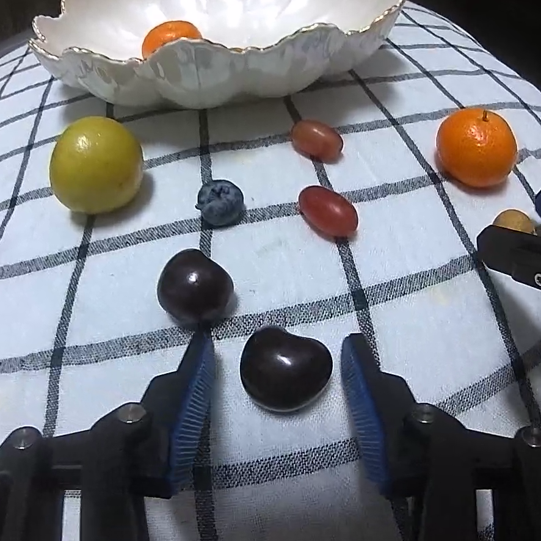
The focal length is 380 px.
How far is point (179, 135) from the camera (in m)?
0.213
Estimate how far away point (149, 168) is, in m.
0.196
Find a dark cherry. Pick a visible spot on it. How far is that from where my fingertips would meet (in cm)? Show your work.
Where the fingertips would meet: pixel (275, 345), depth ≈ 13.1 cm
Dark cherry: pixel (284, 368), depth ≈ 10.7 cm
Forward = object depth - fingertip depth = 10.7 - 13.1 = -2.4 cm
Right of the fingertips ≈ 0.3 cm
Down from the fingertips ≈ 0.1 cm
Straight-line distance = sqrt(forward^2 + right^2 + down^2) = sqrt((-2.4)^2 + 0.3^2 + 0.1^2) = 2.4 cm
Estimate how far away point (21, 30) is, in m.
0.523
